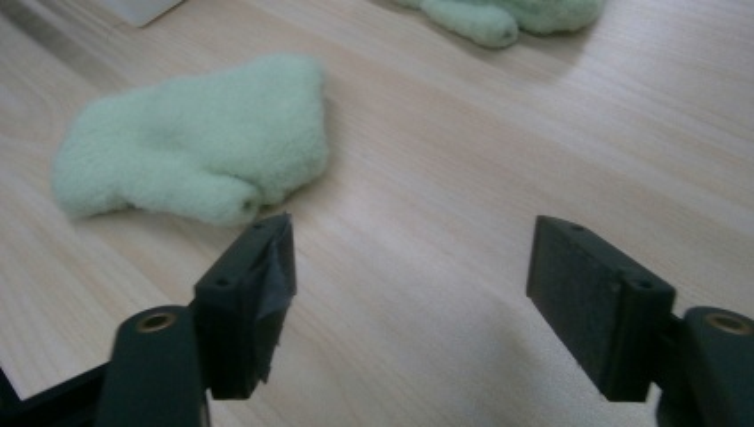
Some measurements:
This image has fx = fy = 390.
In the real world, how long is the plush toy seen at (198, 146) (centimeters)? Return JSON.
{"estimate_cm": 10.9}

Find the distance between the plush toy seen at (198, 146) and the camera. Use centimeters. Return JSON.
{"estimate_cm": 14.6}

